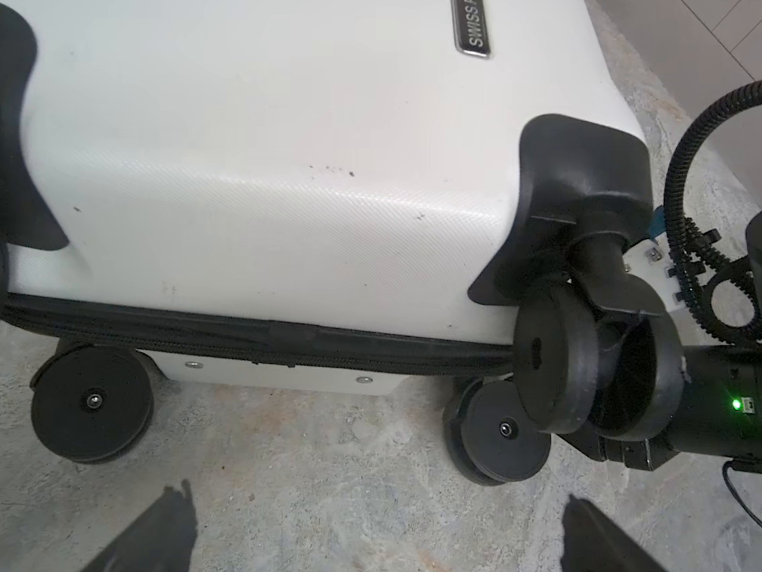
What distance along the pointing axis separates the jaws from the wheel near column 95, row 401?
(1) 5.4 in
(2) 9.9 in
(1)

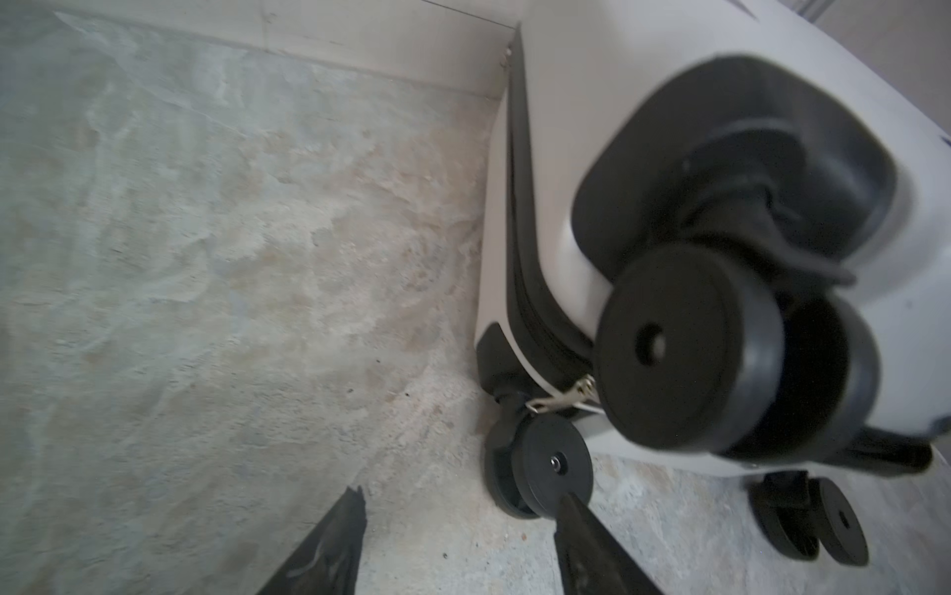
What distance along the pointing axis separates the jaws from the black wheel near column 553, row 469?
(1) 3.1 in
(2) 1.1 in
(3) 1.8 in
(1)

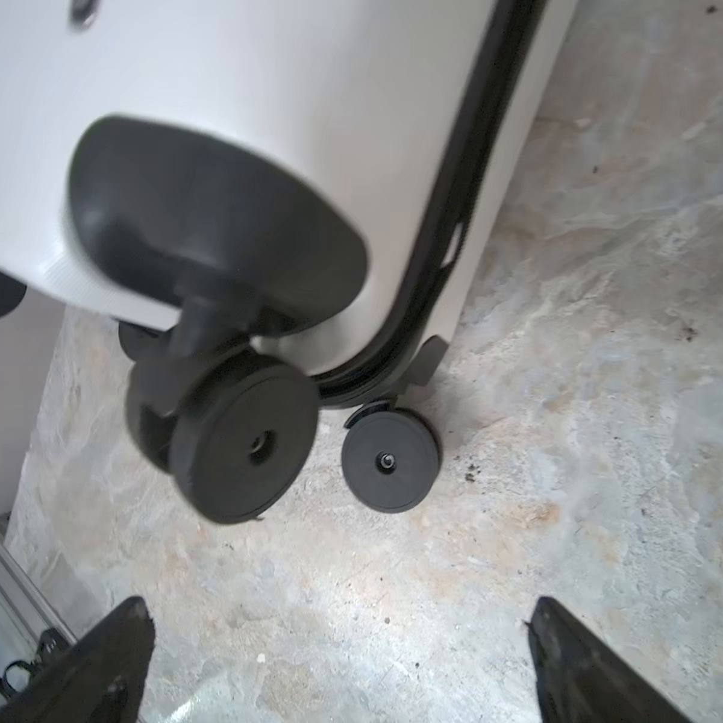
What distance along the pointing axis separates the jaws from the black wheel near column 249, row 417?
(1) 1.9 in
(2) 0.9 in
(1)

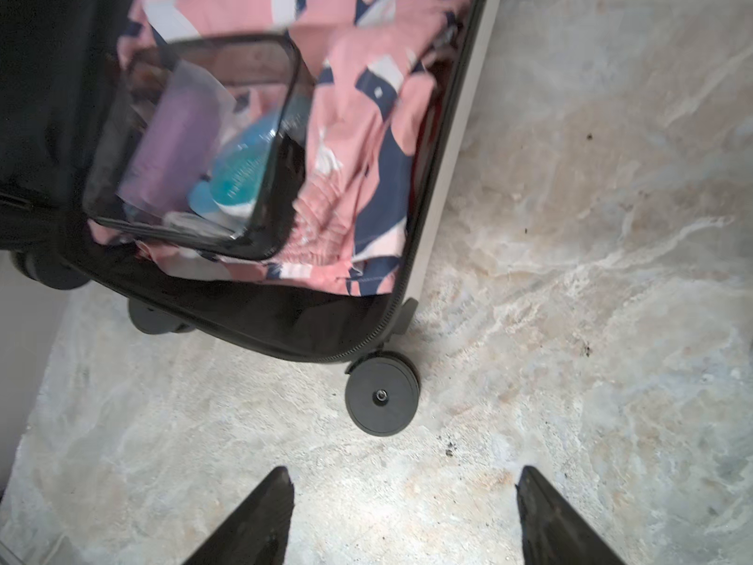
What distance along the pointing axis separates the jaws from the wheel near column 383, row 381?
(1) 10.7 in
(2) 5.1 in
(2)

